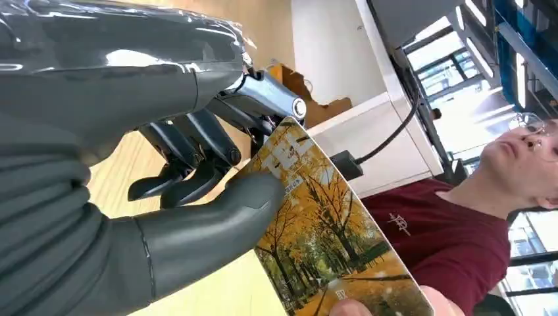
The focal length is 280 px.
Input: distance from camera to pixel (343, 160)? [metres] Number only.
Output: 0.311
